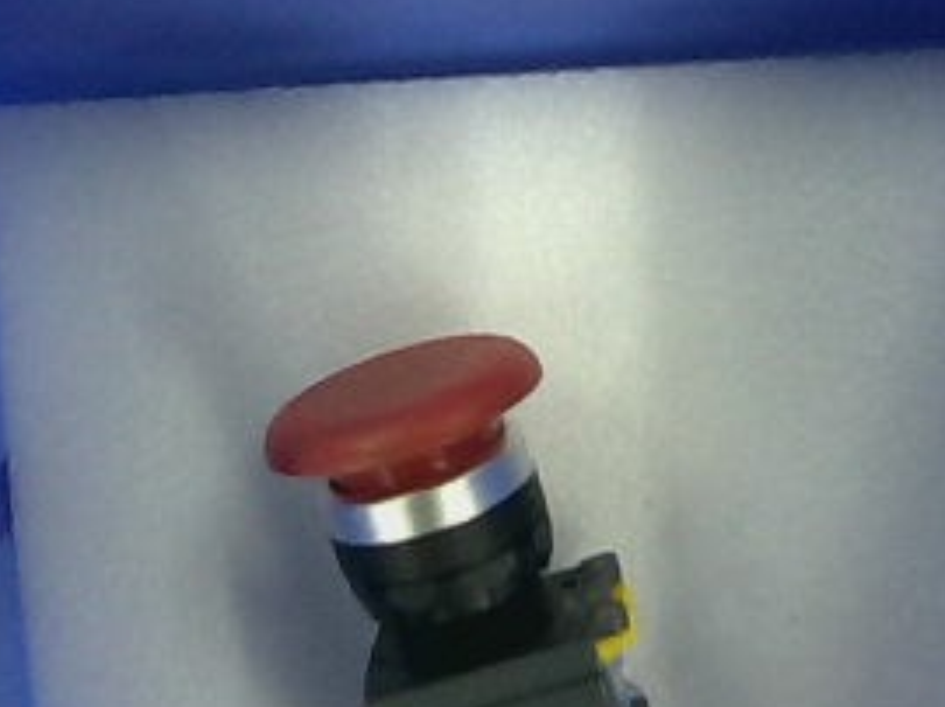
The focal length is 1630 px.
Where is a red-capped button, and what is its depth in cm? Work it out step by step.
Location: (404, 421)
Edges: (268, 457), (538, 384)
Apparent size = √((538 - 268)² + (457 - 384)²) = 280 px
Real size ≈ 3.7 cm
Depth = focal length × real size / apparent size = 1630 × 3.7 / 280 = 21.5 cm
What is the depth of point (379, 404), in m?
0.213
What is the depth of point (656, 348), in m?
0.244
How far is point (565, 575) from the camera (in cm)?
22.6
